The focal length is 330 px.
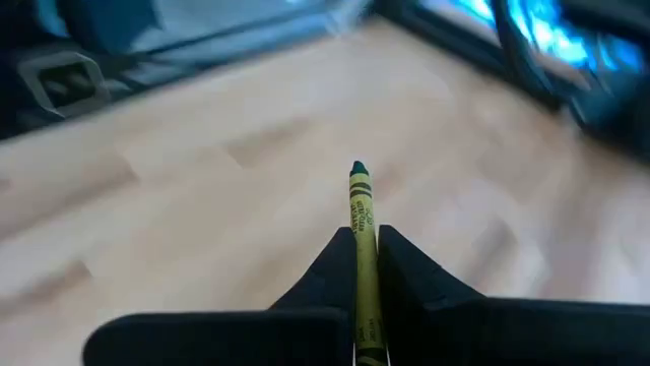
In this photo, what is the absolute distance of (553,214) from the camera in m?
0.310

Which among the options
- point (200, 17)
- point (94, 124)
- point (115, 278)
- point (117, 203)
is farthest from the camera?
point (200, 17)

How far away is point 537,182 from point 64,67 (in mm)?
442

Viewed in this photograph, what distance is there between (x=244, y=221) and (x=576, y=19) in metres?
0.467

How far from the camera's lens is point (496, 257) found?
0.872 feet

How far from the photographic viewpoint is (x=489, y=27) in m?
0.449

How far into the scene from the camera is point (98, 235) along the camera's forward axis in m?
0.223

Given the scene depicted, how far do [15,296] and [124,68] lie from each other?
0.204m

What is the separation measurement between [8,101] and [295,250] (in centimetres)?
25.2

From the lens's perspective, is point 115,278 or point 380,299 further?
point 115,278

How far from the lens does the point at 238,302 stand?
0.210 meters

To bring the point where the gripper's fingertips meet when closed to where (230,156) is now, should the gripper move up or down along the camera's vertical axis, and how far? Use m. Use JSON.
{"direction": "up", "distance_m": 0.044}

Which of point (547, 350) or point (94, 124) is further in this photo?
point (94, 124)

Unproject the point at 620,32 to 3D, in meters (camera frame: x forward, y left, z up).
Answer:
(0.372, -0.328, 0.174)

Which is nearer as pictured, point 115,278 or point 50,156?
point 115,278

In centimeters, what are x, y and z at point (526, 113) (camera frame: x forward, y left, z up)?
(42.4, -25.3, 9.3)

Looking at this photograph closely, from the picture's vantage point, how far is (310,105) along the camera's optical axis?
1.176 ft

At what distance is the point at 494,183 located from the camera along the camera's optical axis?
0.325 metres

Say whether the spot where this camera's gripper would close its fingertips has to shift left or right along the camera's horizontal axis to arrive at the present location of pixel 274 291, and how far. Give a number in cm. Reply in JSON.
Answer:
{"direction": "left", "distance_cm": 4.8}

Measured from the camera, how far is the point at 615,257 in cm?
28.7

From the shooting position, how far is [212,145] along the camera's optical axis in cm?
29.6

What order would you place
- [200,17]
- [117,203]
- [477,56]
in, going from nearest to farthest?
[117,203]
[200,17]
[477,56]

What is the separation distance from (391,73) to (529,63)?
18.8 cm

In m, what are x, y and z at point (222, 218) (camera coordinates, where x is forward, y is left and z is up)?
(0.248, 0.082, -0.025)

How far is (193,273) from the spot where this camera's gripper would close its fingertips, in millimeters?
153

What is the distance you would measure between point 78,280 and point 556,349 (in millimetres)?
250

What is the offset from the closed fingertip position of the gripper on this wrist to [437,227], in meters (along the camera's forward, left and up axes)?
(0.167, -0.078, -0.017)
